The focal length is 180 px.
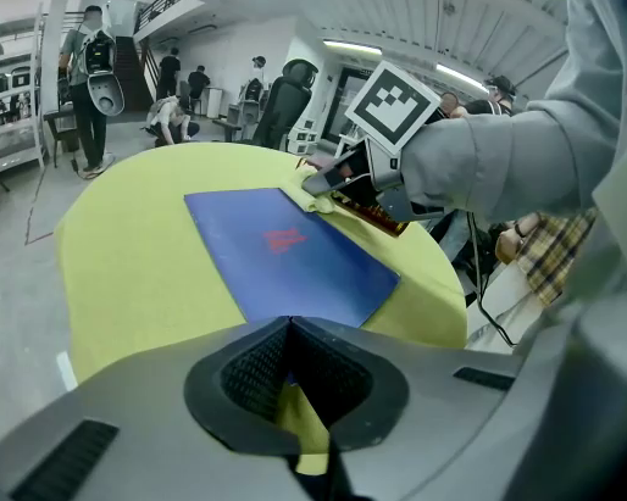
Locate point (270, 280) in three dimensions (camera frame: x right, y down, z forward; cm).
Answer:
(-3.4, 2.4, 14.2)

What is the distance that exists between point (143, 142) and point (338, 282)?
11.801 feet

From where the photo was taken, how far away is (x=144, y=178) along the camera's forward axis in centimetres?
17.5

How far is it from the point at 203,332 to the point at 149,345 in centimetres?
3.3

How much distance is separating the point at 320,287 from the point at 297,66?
140.2 centimetres

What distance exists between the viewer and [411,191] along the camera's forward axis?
18.0cm

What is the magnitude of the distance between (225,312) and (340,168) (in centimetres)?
19.0

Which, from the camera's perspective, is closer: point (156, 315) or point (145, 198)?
point (156, 315)

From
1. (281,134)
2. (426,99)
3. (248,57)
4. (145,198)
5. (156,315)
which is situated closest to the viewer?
(156,315)

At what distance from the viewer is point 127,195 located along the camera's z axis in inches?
5.58

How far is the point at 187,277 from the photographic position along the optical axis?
118 millimetres

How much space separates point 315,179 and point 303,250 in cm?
10.5

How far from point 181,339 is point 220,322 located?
0.086 ft

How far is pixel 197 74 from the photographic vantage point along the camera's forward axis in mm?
2525

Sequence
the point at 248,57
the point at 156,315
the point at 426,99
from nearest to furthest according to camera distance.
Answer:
the point at 156,315, the point at 426,99, the point at 248,57

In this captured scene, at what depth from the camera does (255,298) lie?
0.415 ft

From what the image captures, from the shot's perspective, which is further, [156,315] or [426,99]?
[426,99]

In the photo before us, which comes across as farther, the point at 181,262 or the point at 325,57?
the point at 325,57

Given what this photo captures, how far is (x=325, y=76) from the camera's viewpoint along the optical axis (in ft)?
11.765

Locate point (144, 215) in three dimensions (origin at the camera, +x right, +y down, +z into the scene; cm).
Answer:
(-16.8, -3.1, 13.7)

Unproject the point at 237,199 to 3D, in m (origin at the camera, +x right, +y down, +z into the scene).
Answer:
(-0.092, -0.061, 0.204)

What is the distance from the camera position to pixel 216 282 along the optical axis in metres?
0.126

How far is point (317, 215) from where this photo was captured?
0.834 feet
